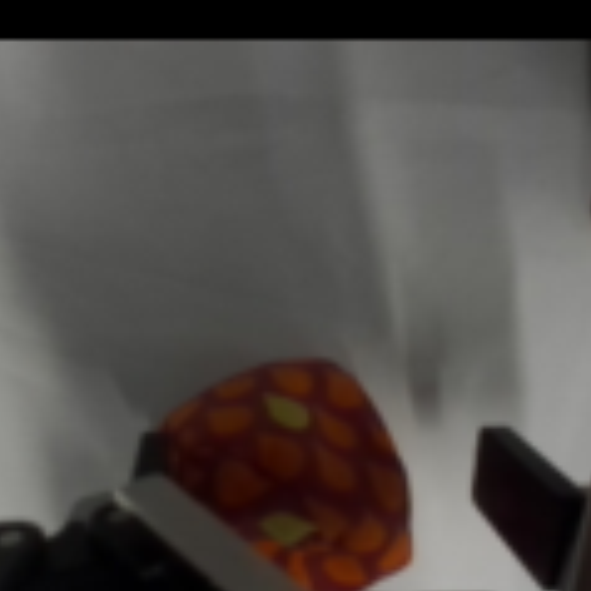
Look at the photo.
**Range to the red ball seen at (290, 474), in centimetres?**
~13 cm

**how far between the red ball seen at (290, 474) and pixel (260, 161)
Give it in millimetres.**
~86 mm

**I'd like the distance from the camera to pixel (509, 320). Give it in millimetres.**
~188 mm

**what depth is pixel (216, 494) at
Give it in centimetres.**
~13 cm

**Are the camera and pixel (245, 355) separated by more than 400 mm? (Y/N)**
N

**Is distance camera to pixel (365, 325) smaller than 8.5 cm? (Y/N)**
N

